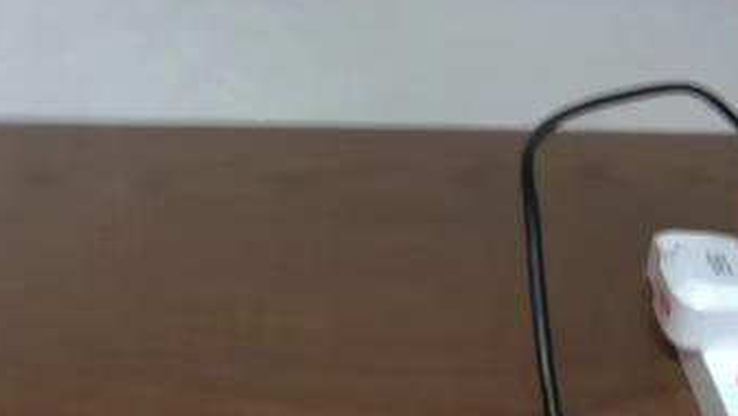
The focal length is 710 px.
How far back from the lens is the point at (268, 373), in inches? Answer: approx. 14.1 inches
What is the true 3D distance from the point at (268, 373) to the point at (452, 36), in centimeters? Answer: approx. 33.3 centimeters
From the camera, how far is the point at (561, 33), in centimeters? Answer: approx. 56.7 centimeters
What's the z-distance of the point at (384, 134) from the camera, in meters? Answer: approx. 0.602 meters
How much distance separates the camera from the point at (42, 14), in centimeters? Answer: approx. 60.7 centimeters
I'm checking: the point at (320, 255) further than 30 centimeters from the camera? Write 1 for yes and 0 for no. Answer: 1
